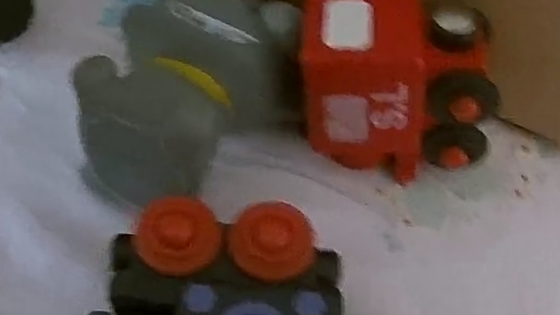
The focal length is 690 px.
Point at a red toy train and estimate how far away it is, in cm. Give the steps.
Position in the image: (395, 83)
Edge pixels: (303, 86), (495, 86)
Apparent size = 495 - 303 = 192 px
Real size ≈ 4.7 cm
Distance from the camera = focal length × real size / apparent size = 690 × 4.7 / 192 = 16.9 cm
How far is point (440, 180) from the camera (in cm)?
19.5
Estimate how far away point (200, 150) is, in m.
0.16
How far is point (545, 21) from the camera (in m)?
0.17
